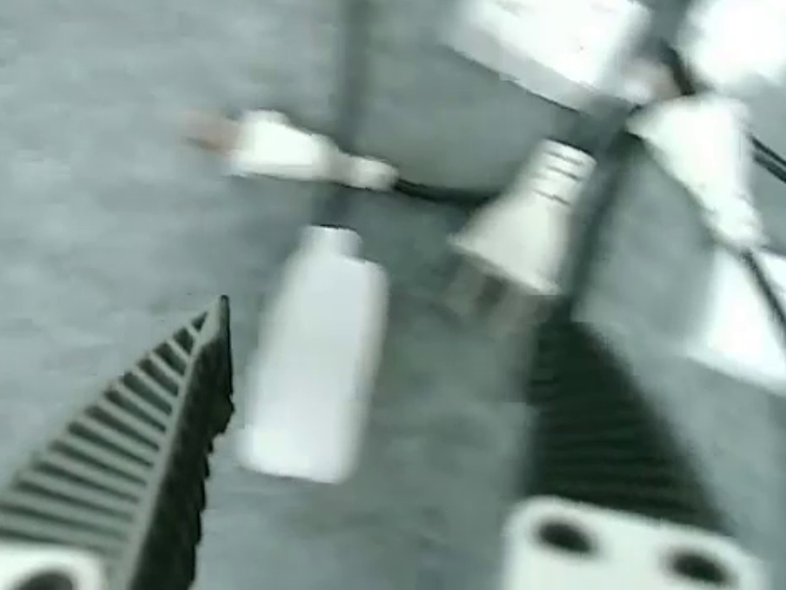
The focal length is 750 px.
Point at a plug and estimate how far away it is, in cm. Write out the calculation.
Position in the image: (324, 320)
Opposite edges: (291, 476), (341, 230)
Span in the image = sqrt((341 - 291)^2 + (476 - 230)^2) = 251 px
True span: about 6.1 cm
Distance = focal length * true span / span in the image = 750 * 6.1 / 251 = 18.2 cm
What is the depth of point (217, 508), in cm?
18.4
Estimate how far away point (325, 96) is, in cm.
20.9
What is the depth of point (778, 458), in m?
0.20
